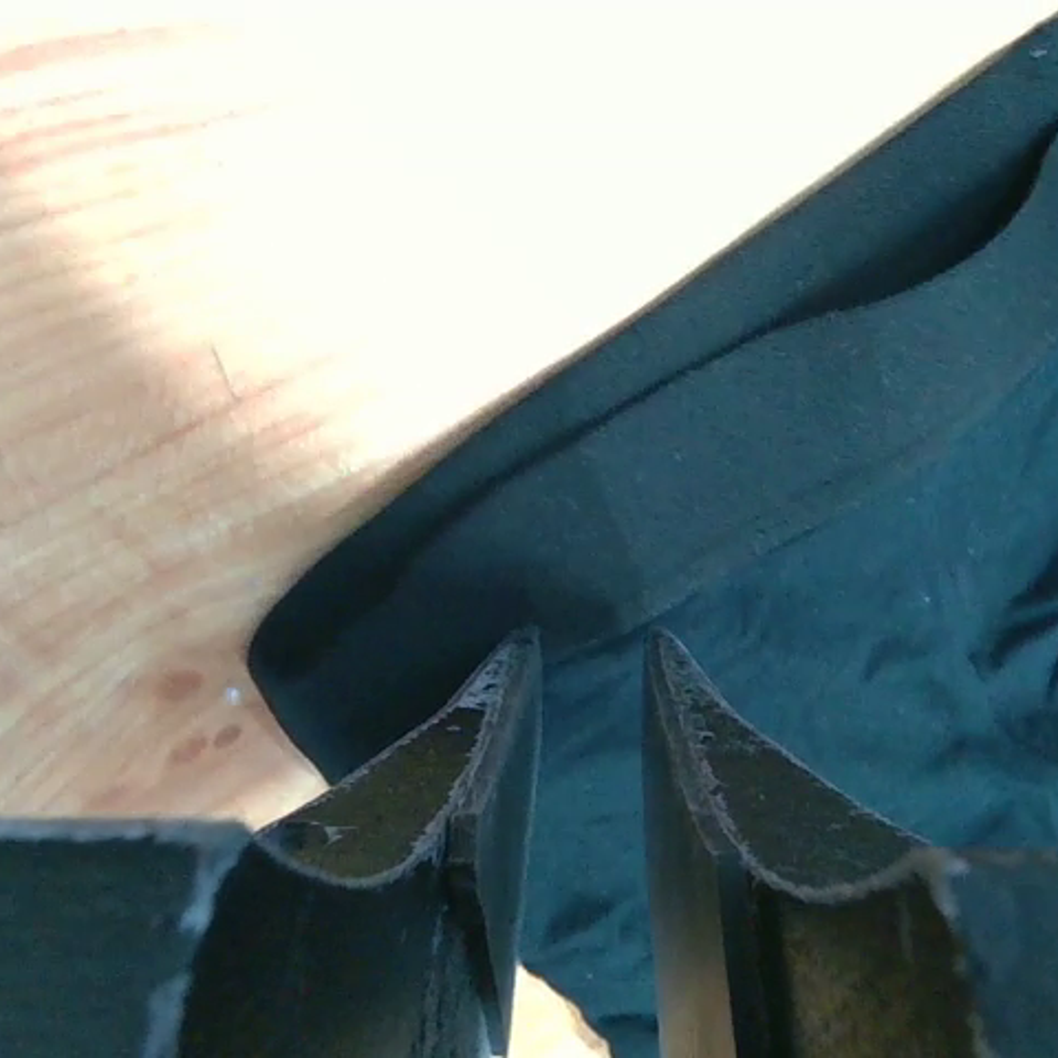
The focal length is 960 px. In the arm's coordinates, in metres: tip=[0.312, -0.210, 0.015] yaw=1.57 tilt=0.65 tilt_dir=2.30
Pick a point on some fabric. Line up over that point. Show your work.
Fabric: at (1030, 618)
Spot straight below the gripper: (585, 647)
Gap right in the image ≈ 0.116 m
Gap up in the image ≈ -0.030 m (as if seen from straight overhead; perspective puts the point's pixel above the landing spot)
Image right, in the arm's axes = (cos(yaw), sin(yaw)) = (cos(1.57), sin(1.57)) = (0.001, 1.000)
Image up, in the arm's axes = (-sin(yaw), cos(yaw)) = (-1.000, 0.001)
Move = gap right × image right + gap up × image up = 0.116 × (0.001, 1.000) + (-0.030) × (-1.000, 0.001) = (0.030, 0.116) m
Target = tip + move = (0.312, -0.210) + (0.030, 0.116) = (0.342, -0.094) m
Length of the move = √(0.030² + 0.116²) = 0.120 m
Lined up before moving (within 0.02 m)? 0.120 ≥ 0.02, so no
